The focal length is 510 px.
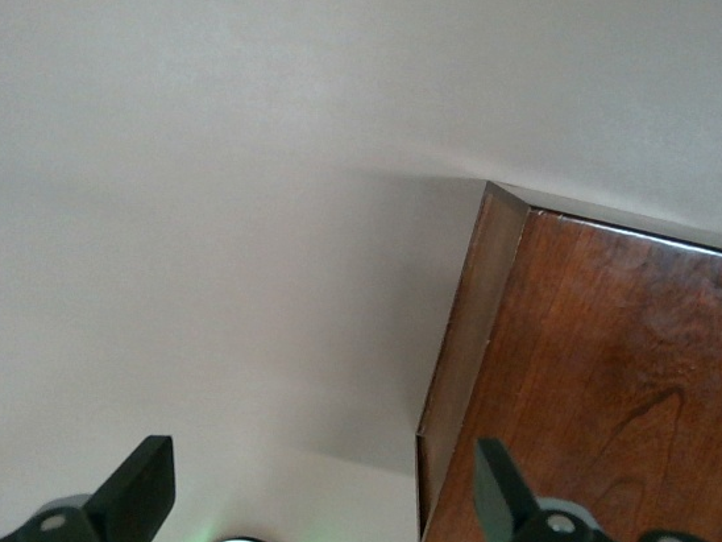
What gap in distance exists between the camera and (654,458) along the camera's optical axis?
42.8cm

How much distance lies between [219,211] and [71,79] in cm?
23.3

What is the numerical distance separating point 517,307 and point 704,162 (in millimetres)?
335

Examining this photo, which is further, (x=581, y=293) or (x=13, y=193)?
(x=13, y=193)

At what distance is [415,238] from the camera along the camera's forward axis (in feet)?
2.010

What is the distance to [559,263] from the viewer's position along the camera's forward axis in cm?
39.3

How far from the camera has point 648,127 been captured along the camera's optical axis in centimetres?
55.8

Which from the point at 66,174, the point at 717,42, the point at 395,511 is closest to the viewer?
the point at 717,42

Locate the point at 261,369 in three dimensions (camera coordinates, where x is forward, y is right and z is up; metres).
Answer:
(0.676, -0.132, -0.131)

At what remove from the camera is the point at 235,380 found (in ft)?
2.243

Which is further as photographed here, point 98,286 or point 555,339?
point 98,286

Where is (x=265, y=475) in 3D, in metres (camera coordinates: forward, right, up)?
(0.718, -0.135, -0.289)

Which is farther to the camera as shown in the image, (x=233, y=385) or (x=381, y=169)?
(x=233, y=385)

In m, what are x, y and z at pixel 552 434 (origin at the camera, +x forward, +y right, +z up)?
(0.431, 0.162, -0.138)

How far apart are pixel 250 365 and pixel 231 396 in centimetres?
5.5

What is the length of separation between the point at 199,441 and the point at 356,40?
22.13 inches

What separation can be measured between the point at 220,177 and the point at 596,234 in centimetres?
42.6

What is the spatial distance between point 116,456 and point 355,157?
0.549 metres

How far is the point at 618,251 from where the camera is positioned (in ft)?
1.269

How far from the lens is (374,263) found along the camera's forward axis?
62.6 centimetres

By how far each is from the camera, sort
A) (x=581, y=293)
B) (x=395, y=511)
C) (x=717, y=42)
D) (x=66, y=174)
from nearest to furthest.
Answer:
(x=581, y=293)
(x=717, y=42)
(x=66, y=174)
(x=395, y=511)

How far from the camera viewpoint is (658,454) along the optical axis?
0.427 meters

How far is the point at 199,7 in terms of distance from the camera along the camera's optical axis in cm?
56.9
